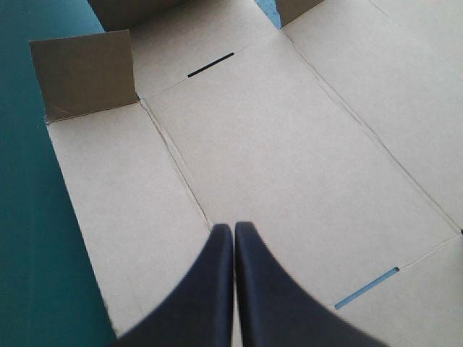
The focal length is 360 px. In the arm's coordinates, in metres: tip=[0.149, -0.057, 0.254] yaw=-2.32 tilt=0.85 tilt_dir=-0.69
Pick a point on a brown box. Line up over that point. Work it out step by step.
Brown box: pixel (289, 145)
Spot straight below the gripper: (251, 304)
Error right in the image ≈ 0.043 m
Error up in the image ≈ 0.136 m
Image right, in the arm's axes = (cos(yaw), sin(yaw)) = (cos(-2.32), sin(-2.32)) = (-0.681, -0.732)
Image up, in the arm's axes = (-sin(yaw), cos(yaw)) = (0.732, -0.681)
Move = error right × image right + error up × image up = 0.043 × (-0.681, -0.732) + 0.136 × (0.732, -0.681) = (0.070, -0.124) m
Goal = tip + move = (0.149, -0.057) + (0.070, -0.124) = (0.219, -0.181) m
Distance to move = √(0.070² + (-0.124)²) = 0.142 m
Lined up to begin with (within 0.02 m)? 0.142 ≥ 0.02, so no
